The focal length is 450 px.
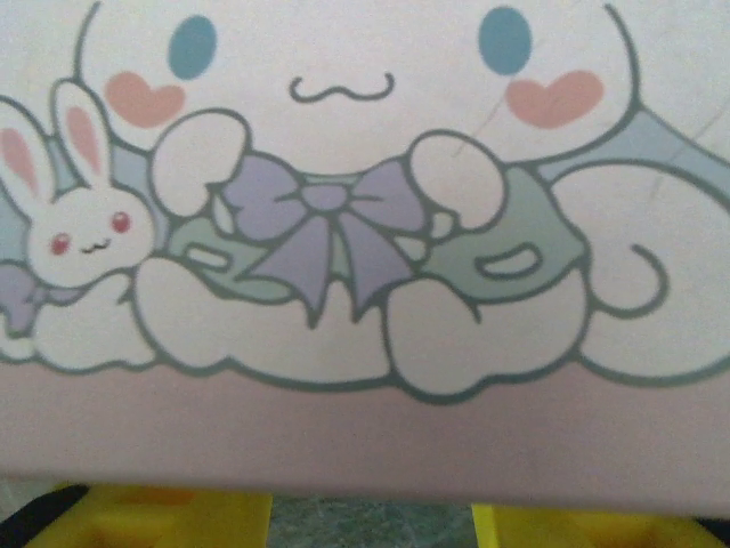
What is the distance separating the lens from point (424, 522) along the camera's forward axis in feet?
0.338

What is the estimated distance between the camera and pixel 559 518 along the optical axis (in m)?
0.056

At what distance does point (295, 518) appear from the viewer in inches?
4.14

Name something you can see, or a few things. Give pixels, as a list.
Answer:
- tin [365, 228]

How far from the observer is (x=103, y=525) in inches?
2.30

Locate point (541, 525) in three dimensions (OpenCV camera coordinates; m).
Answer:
(0.022, 0.032, 0.056)

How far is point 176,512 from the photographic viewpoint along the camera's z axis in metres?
0.058

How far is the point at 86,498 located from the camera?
0.201 ft

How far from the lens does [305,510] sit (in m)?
0.105

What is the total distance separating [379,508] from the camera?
10.4 cm

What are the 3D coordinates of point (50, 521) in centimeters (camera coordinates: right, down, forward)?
(-4.1, 3.2, 5.7)
